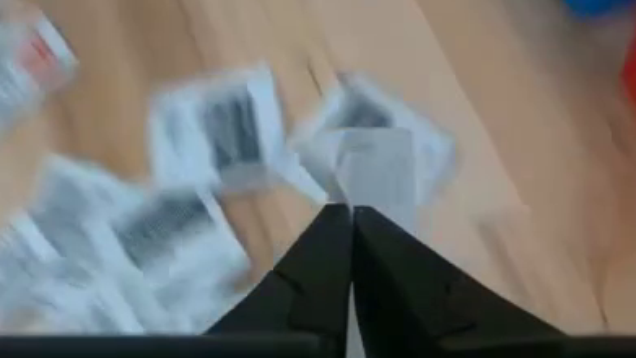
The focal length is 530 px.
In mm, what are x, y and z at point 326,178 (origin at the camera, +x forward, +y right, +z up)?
(212, 3, 1)

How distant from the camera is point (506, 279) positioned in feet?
0.65

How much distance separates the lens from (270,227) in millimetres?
212

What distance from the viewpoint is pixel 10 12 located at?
0.25m

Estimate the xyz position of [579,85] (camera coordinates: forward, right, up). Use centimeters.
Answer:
(21.2, 10.5, 3.8)

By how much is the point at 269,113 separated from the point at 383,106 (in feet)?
0.16

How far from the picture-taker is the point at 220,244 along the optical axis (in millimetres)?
210

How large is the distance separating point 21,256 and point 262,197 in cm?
10.2

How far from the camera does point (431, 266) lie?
0.08 meters

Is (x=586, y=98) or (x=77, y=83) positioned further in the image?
(x=77, y=83)

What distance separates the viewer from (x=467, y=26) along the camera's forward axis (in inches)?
8.73

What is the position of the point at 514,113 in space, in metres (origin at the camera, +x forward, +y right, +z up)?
(0.212, 0.078, 0.027)

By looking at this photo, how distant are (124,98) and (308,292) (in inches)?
7.44

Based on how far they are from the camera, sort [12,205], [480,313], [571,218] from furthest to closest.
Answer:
[12,205]
[571,218]
[480,313]

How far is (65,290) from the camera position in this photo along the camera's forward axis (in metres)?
0.21

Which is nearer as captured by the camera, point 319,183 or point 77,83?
point 319,183

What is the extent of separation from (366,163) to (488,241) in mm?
54

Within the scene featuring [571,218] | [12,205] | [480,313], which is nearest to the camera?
[480,313]

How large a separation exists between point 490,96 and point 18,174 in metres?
0.20

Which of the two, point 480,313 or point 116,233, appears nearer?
point 480,313

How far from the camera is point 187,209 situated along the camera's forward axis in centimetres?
21.4

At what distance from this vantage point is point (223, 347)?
0.04m

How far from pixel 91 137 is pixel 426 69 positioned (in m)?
0.15
